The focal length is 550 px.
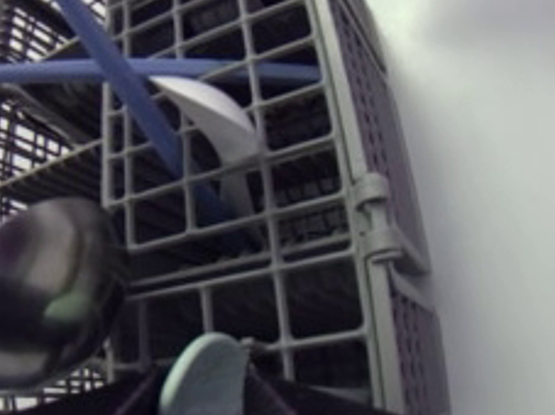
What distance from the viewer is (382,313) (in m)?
0.11

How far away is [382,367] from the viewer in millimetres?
109

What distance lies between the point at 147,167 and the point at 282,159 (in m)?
0.04

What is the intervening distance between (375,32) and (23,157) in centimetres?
17.7

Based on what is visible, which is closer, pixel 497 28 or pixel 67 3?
pixel 67 3

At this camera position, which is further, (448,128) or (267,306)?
(448,128)

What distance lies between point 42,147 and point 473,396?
20.7 centimetres

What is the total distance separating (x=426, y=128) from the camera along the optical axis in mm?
246

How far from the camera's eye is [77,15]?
0.11 m

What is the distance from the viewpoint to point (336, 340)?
0.383ft

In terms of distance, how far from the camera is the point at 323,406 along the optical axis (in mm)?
80

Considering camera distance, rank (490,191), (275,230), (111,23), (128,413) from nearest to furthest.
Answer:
1. (128,413)
2. (275,230)
3. (111,23)
4. (490,191)

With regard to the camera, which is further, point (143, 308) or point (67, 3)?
point (143, 308)

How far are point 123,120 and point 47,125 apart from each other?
0.246 ft

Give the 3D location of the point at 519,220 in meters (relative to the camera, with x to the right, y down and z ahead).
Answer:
(0.102, 0.005, 0.218)

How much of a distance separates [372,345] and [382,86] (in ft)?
0.47

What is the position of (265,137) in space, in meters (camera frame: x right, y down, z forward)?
(-0.003, -0.017, 0.138)

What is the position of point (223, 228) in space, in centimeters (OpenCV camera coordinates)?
(-1.3, 0.5, 13.6)

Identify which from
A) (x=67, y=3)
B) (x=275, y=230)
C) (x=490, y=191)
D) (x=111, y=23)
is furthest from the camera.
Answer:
(x=490, y=191)

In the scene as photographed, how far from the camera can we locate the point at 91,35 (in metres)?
0.11

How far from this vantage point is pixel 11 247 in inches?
3.55

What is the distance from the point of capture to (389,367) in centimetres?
10.9
